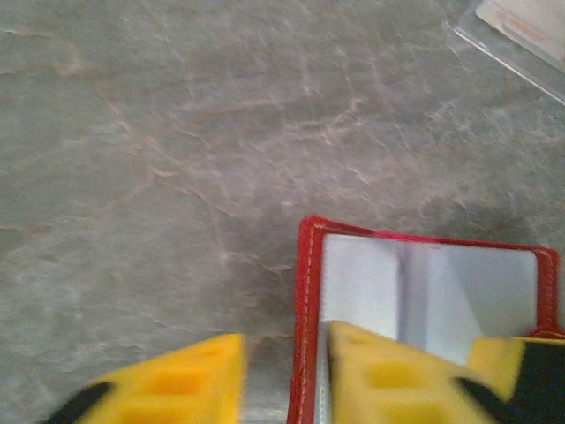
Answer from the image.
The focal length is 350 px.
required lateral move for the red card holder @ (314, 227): Right.
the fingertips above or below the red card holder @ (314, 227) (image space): Below.
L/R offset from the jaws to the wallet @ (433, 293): Right 68mm.
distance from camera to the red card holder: 169mm.
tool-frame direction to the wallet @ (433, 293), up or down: Down.
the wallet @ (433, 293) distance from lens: 156mm.
